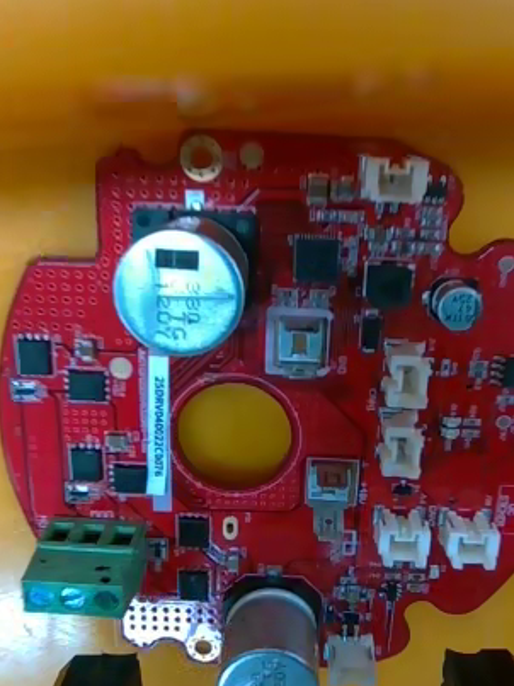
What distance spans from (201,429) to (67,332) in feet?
0.09

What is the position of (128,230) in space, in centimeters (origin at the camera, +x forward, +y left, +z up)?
(9.9, 1.9, 1.6)

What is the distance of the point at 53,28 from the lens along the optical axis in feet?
0.30

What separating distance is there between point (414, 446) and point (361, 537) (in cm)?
2.3

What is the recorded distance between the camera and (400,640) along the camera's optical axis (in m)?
0.12

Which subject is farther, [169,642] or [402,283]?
[169,642]

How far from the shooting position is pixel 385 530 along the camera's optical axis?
0.10 m

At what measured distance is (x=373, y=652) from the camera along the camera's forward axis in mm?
117

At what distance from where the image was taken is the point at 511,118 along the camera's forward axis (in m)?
0.10

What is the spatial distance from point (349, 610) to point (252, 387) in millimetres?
45

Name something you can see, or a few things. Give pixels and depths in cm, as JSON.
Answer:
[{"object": "green block", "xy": [82, 564], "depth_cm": 10.4}]

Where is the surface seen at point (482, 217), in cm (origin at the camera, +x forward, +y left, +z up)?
(10.4, -3.5, 2.0)

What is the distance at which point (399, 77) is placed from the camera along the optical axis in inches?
3.79

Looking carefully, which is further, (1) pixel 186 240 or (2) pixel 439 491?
(2) pixel 439 491

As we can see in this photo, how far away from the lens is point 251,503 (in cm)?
11.1

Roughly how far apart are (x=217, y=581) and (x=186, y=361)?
41mm

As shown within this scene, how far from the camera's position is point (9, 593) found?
0.12 m
